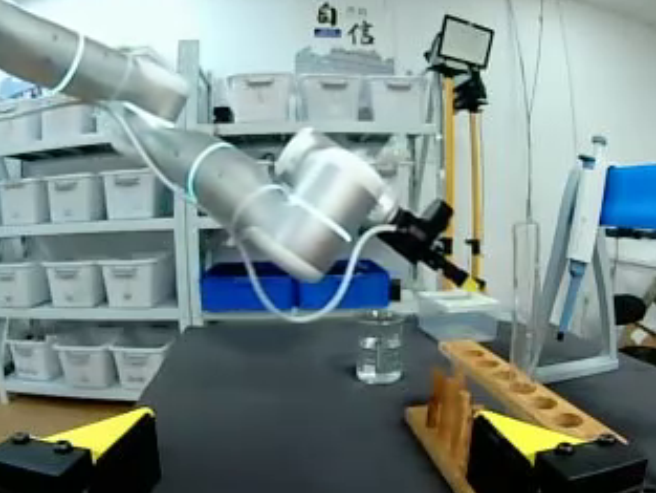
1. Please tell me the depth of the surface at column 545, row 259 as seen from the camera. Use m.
About 2.67 m.
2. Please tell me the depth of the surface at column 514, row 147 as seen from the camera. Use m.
About 2.60 m.
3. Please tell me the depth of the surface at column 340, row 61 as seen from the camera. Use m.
About 2.46 m.
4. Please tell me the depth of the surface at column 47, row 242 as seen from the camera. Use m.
About 2.32 m.
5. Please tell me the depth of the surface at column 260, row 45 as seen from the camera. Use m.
About 2.41 m.
